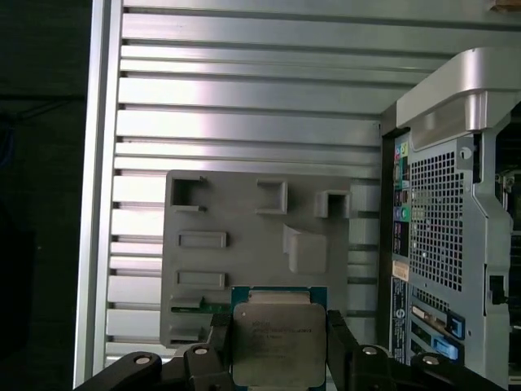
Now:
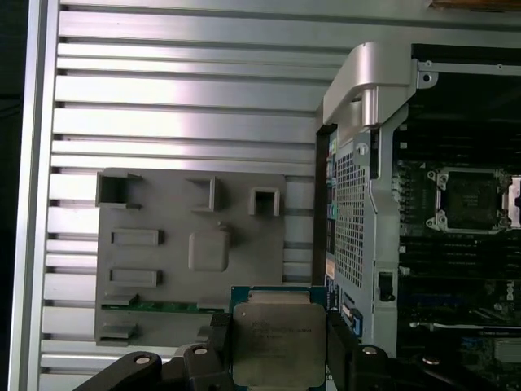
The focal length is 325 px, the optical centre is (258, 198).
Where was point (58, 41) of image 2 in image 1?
[121, 44]
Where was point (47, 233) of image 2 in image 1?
[111, 235]
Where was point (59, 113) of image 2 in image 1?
[122, 115]
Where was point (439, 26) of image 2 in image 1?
[501, 28]
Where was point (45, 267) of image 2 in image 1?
[109, 269]
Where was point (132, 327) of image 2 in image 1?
[199, 330]
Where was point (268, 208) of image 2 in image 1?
[335, 210]
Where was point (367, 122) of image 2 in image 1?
[472, 127]
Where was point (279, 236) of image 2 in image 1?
[344, 238]
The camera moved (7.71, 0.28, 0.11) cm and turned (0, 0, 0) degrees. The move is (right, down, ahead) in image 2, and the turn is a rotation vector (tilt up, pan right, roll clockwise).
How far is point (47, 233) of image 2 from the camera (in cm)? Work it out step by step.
Same point in image 1: (111, 235)
Lens distortion: small
Without the rotation = (111, 235) rotated by (0, 0, 0) degrees = (111, 235)
Disparity in x = 111 - 47 = 64 px
Pixels from centre = 111 - 258 = -147 px
Depth = (focal length * move right - pixels from centre * move ahead) / disparity = (325 * 7.71 - (-147) * 0.11) / 64 = (2505.75 - (-16.17)) / 64 = 2521.92 / 64 = 39.4 cm
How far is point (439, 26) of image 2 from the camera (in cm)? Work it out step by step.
Same point in image 1: (501, 28)
Lens distortion: small
Without the rotation = (501, 28) rotated by (0, 0, 0) degrees = (501, 28)
Disparity in x = 501 - 439 = 62 px
Pixels from centre = 501 - 258 = 243 px
Depth = (focal length * move right - pixels from centre * move ahead) / disparity = (325 * 7.71 - 243 * 0.11) / 62 = (2505.75 - 26.73) / 62 = 2479.02 / 62 = 40.0 cm
